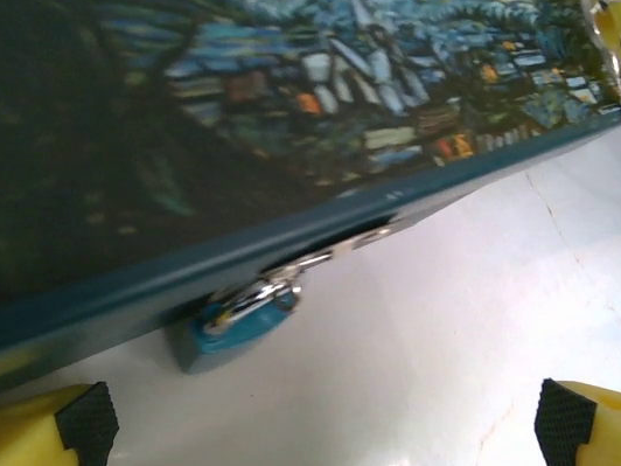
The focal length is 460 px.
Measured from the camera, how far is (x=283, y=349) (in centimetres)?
12.1

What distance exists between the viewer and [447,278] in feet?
0.507

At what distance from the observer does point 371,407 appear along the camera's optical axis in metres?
0.127

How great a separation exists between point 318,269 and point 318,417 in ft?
0.132

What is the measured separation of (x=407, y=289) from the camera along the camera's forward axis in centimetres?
14.5

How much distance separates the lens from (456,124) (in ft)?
0.213

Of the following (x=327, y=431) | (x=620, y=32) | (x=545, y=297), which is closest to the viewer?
(x=620, y=32)

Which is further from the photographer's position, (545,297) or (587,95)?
(545,297)

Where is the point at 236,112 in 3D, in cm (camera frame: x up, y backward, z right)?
(1.3, -5.1, -0.8)

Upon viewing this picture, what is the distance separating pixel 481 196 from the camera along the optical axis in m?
0.176

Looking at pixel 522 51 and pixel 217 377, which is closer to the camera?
pixel 522 51

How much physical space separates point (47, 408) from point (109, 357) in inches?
0.88

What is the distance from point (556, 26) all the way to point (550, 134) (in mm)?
26

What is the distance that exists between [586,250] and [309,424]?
0.486ft

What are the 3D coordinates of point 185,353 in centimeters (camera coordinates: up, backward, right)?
(-2.9, -11.0, -3.0)

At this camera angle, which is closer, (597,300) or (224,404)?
(224,404)

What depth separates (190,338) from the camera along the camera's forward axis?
0.366 ft

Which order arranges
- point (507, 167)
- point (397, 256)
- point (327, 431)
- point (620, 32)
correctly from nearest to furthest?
point (507, 167)
point (620, 32)
point (327, 431)
point (397, 256)

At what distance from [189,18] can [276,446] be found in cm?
9.8

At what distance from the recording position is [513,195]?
0.185 m

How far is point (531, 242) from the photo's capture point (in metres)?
0.180

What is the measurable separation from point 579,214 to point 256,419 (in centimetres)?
16.9

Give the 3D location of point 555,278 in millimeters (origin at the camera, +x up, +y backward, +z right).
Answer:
(-18, -179, 97)
